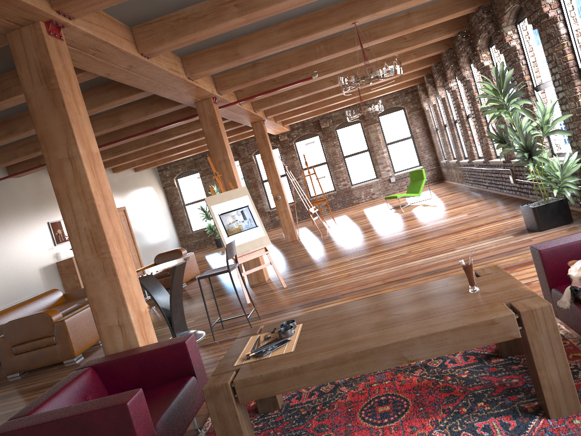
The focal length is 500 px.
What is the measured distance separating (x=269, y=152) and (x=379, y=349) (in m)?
10.2

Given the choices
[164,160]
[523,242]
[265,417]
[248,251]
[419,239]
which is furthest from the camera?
[164,160]

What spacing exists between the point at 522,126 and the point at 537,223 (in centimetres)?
127

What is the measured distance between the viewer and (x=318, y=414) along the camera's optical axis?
3.07 metres

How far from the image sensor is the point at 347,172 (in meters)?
17.1

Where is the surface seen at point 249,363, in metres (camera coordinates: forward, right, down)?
(2.73, -0.22, 0.92)

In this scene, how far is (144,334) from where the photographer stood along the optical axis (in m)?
3.83

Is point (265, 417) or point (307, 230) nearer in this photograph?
point (265, 417)

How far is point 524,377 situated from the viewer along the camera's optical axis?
2794mm

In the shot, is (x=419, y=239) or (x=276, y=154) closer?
(x=419, y=239)

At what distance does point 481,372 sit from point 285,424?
1226mm

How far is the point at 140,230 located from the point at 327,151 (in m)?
6.57

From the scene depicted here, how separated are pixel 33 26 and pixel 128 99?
3115 mm

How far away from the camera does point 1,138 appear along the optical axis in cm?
694

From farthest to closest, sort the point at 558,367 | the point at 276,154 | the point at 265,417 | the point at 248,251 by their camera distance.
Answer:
1. the point at 276,154
2. the point at 248,251
3. the point at 265,417
4. the point at 558,367

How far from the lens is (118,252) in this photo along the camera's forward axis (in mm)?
3803

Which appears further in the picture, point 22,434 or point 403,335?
point 22,434

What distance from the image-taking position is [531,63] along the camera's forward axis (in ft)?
23.6

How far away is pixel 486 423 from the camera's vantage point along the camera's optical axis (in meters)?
2.48

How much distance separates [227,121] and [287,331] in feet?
28.7

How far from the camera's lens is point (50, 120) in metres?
3.70

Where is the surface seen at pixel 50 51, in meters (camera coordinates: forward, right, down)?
(3.68, -1.76, -1.05)

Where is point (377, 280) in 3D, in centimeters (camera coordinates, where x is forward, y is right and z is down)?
(602, 104, 103)
